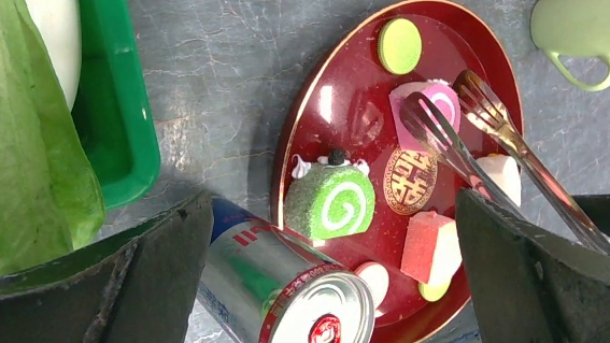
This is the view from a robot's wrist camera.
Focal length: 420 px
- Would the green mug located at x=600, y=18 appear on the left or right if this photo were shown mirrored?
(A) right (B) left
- B
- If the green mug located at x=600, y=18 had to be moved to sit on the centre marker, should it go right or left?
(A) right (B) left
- B
